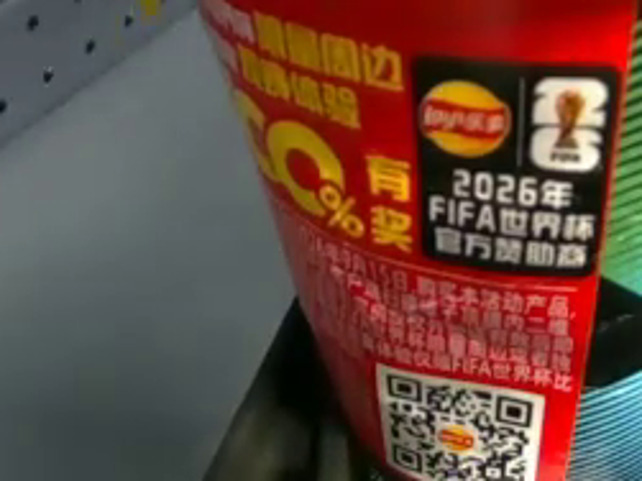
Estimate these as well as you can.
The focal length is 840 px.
Q: What's the camera depth reading for pixel (487, 359) (cm)? Just the number.
A: 6.5
Q: Compare the depth of pixel (308, 205) and pixel (37, 469). Which is farther?
A: pixel (37, 469)
Q: Work out whether pixel (556, 310) or pixel (90, 341) is the more distant one.
A: pixel (90, 341)
